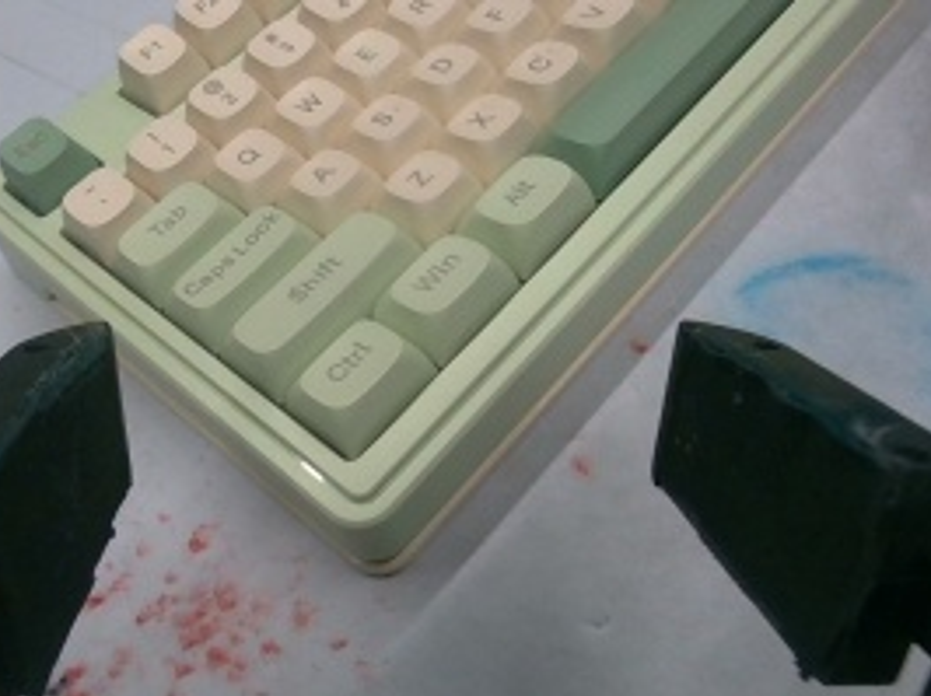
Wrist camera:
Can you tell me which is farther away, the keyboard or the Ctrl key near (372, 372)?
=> The keyboard
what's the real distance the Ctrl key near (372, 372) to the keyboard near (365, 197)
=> Approx. 4.6cm
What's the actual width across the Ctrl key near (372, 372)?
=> Approx. 2.2cm
